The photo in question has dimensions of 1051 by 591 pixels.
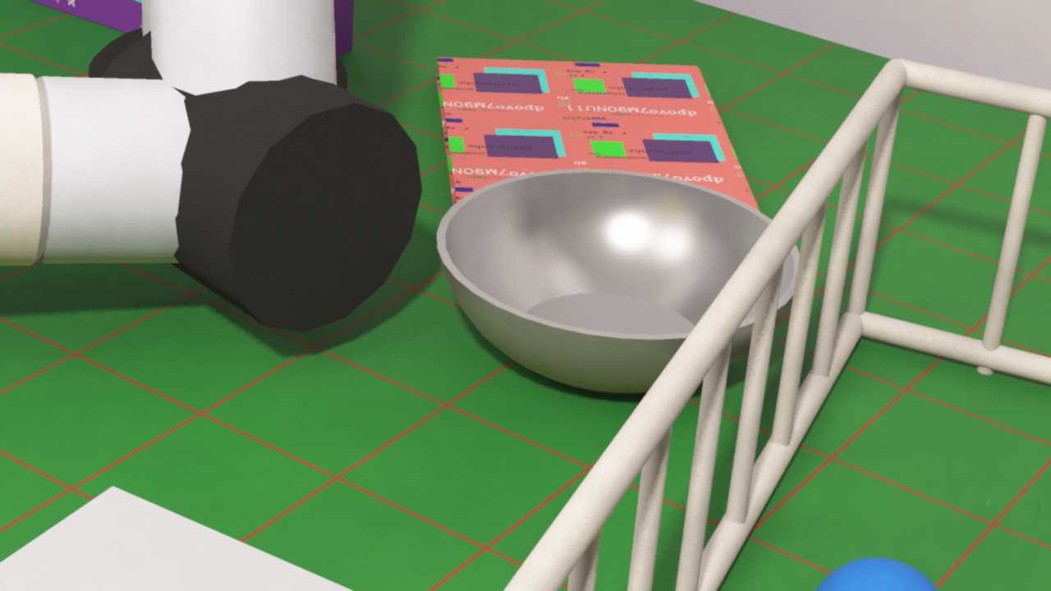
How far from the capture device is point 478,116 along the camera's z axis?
0.873m

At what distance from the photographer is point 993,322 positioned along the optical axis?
0.719 m

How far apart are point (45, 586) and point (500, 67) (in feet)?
1.436

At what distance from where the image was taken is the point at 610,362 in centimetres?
65.8

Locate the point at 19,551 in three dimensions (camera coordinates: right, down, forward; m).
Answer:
(-0.139, 0.070, 0.556)

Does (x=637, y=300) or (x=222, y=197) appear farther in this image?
(x=637, y=300)

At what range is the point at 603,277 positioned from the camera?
0.756m

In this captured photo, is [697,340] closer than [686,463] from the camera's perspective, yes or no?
Yes

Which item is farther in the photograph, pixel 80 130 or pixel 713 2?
pixel 713 2

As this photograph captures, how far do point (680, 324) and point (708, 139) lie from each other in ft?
0.512

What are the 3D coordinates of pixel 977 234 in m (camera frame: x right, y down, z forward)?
(0.185, -0.025, 0.830)

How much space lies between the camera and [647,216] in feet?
2.493

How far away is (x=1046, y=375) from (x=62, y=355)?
343 mm

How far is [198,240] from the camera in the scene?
0.654 m

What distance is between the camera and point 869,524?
64.0 cm

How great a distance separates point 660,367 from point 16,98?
22.4cm

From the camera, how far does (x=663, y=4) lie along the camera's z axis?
40.97 inches
